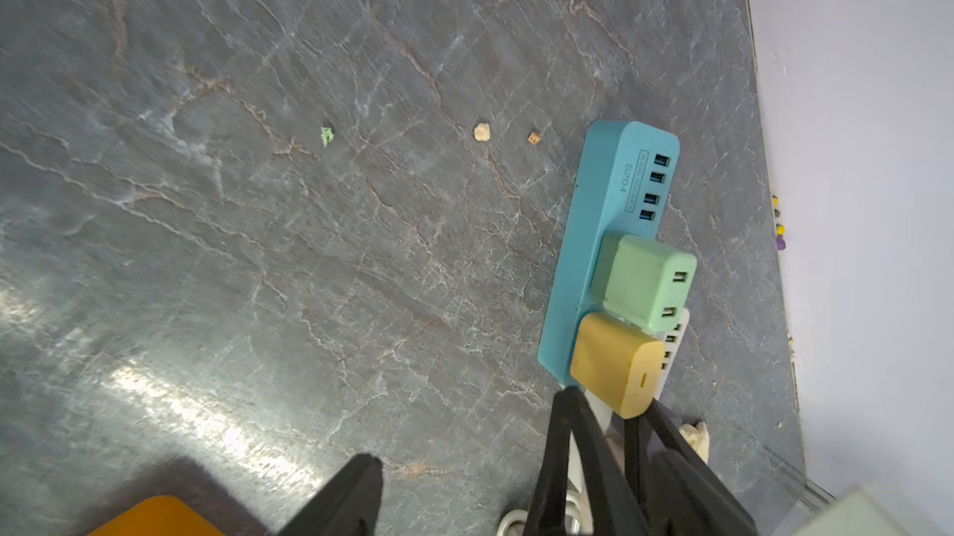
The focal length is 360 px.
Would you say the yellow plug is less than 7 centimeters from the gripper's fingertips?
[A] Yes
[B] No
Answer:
[B] No
